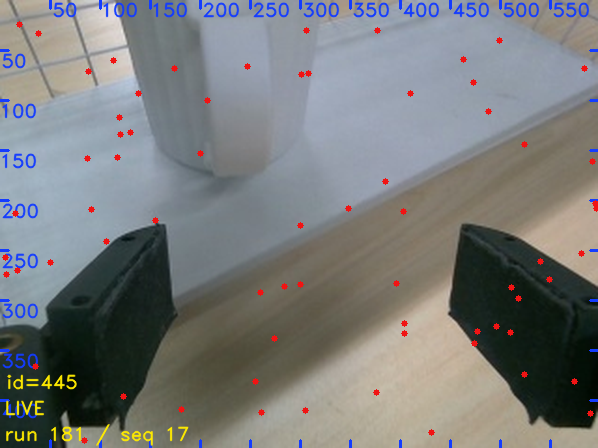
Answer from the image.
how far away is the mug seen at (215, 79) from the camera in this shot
121 mm
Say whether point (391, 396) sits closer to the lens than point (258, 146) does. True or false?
False
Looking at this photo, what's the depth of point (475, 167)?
247 mm
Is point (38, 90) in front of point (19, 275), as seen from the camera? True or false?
False
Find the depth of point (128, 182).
193 mm
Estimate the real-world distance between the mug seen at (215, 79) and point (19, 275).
116 mm
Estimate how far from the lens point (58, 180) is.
190 mm
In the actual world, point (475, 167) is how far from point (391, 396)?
150 mm
